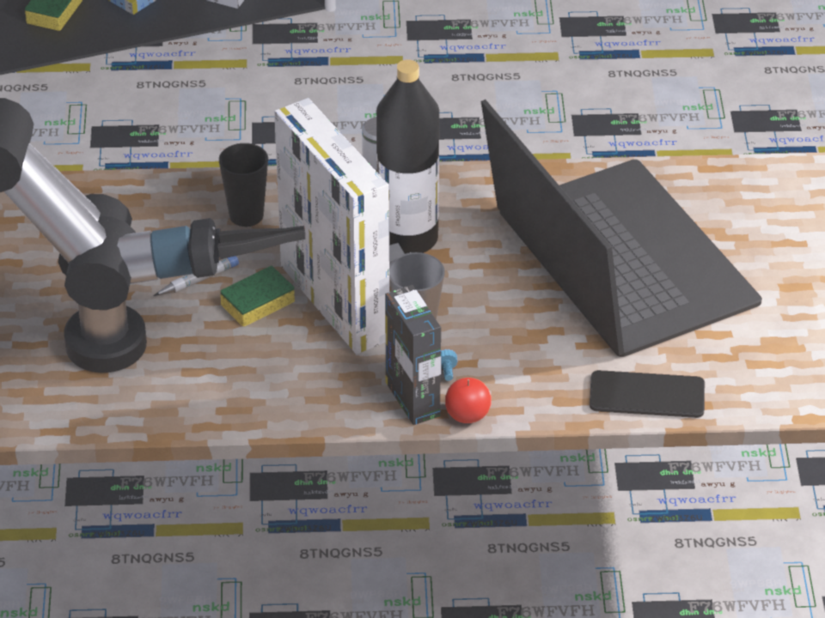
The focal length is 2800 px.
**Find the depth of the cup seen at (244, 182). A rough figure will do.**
4.0 meters

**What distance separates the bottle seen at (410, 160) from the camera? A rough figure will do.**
3.9 meters

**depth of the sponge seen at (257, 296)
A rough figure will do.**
3.9 meters

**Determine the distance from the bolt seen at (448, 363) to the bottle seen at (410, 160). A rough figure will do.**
0.3 meters

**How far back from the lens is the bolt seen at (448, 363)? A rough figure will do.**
3.8 meters

